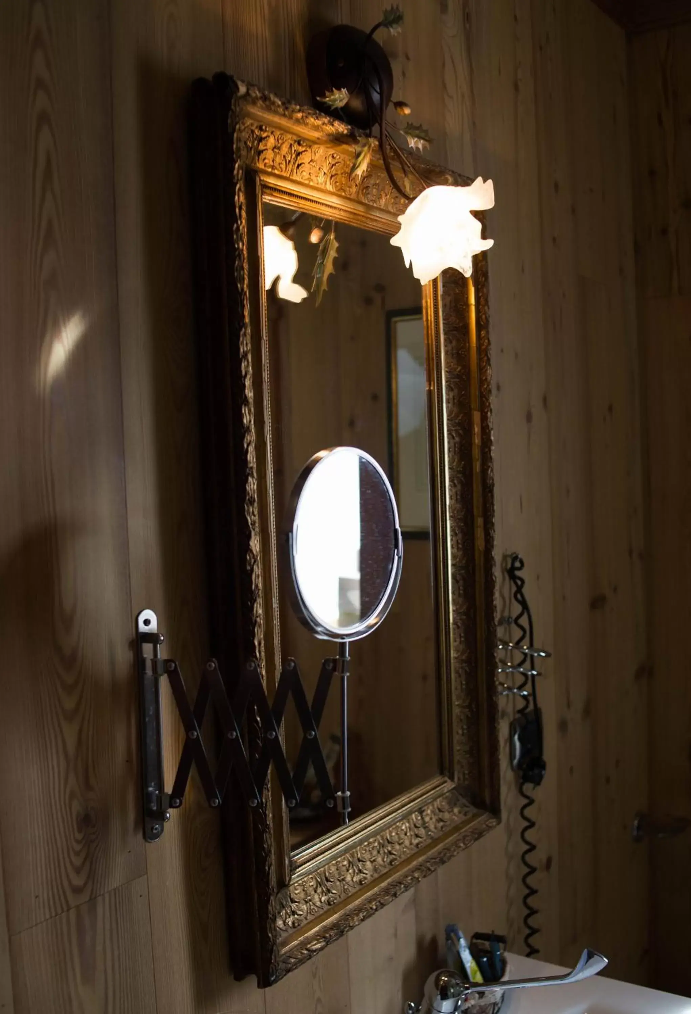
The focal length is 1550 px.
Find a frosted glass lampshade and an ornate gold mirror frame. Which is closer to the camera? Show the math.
Frosted glass lampshade: pixel (444, 229), depth ≈ 159.3 cm
Ornate gold mirror frame: pixel (246, 525), depth ≈ 137.2 cm
Comparison: 137.2 < 159.3
Closer: ornate gold mirror frame
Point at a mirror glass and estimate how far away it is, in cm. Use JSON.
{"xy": [381, 416], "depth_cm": 159.5}
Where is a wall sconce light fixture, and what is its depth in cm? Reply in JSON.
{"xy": [366, 106], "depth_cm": 152.6}
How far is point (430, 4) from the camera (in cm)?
175.0
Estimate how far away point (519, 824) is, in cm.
194.7
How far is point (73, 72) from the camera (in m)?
1.272
